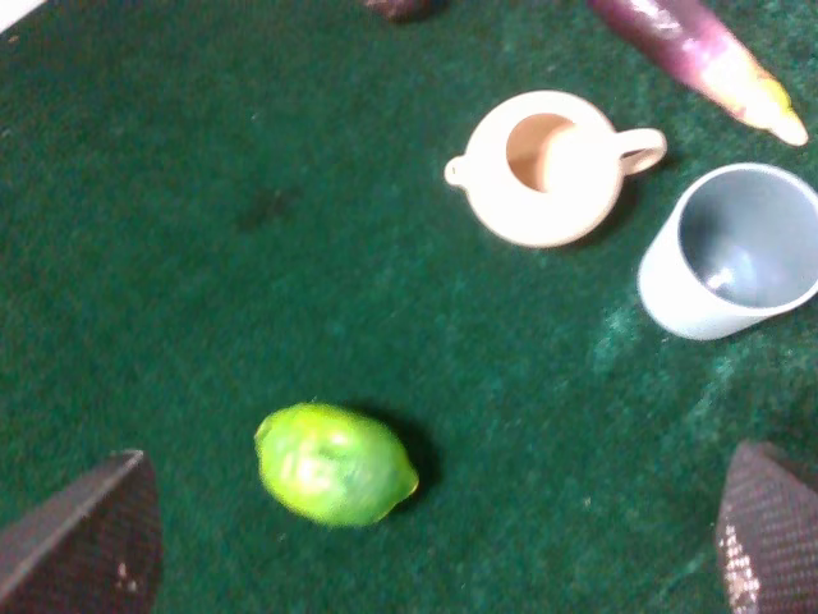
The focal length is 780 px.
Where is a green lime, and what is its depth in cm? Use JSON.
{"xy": [334, 463], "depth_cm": 39.7}
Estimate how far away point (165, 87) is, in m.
0.520
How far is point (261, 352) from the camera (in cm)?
47.5
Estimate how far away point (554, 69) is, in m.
0.495
